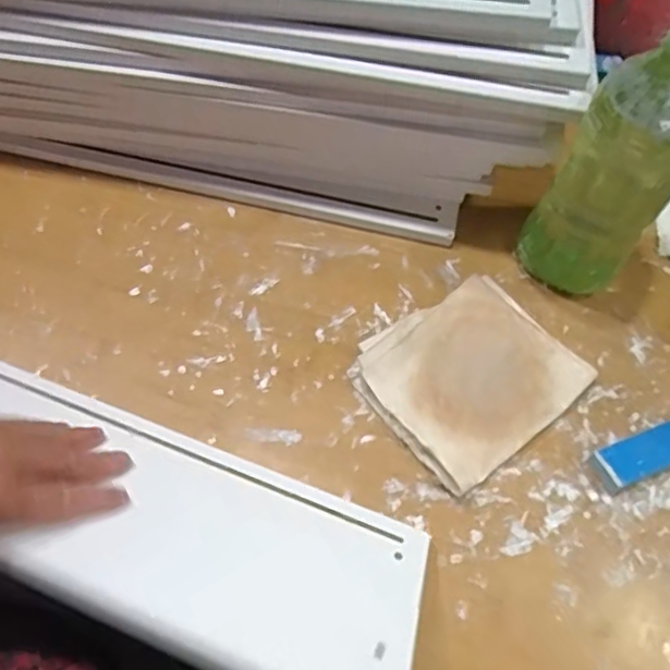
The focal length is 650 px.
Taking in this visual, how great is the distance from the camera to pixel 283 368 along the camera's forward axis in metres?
0.468

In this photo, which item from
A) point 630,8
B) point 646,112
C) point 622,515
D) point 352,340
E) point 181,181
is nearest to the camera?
point 646,112

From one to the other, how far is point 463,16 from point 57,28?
28.9 centimetres

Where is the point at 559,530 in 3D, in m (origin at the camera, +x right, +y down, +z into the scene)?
(0.136, 0.119, 0.431)

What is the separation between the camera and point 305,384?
0.465 meters

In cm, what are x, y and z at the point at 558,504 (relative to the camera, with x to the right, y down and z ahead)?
(13.9, 10.6, 43.9)

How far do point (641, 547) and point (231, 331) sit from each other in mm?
296

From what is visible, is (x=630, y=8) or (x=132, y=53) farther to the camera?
(x=630, y=8)

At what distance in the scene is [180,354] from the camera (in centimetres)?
46.7

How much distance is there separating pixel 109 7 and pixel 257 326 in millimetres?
253

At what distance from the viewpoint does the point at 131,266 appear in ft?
1.638

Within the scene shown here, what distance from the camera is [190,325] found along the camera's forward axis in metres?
0.478

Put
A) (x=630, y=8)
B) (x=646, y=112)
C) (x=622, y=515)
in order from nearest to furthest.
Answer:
(x=646, y=112)
(x=622, y=515)
(x=630, y=8)

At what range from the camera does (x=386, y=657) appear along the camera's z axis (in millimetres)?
333

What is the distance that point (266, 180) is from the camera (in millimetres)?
540

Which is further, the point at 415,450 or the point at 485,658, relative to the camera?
the point at 415,450

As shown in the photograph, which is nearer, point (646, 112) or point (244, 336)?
point (646, 112)

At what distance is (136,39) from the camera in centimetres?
44.4

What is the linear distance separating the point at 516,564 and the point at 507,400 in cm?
10.6

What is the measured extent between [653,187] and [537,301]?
127mm

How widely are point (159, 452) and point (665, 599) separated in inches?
12.25

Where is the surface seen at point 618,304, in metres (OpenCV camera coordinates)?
(0.212, -0.025, 0.521)

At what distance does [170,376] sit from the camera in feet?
1.502
